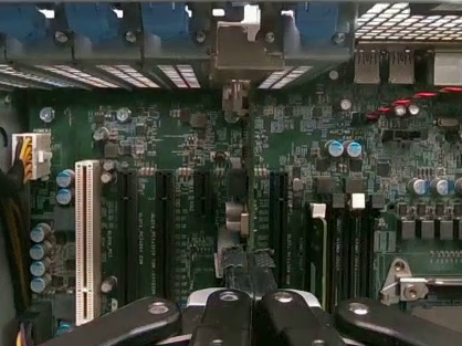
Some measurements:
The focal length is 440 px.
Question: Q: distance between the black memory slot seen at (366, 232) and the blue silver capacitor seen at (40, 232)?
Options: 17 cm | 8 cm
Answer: 17 cm

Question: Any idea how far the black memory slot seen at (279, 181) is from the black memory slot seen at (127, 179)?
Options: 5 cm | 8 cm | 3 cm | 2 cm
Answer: 8 cm

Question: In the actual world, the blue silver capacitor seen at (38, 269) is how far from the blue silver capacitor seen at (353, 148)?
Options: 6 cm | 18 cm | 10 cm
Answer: 18 cm

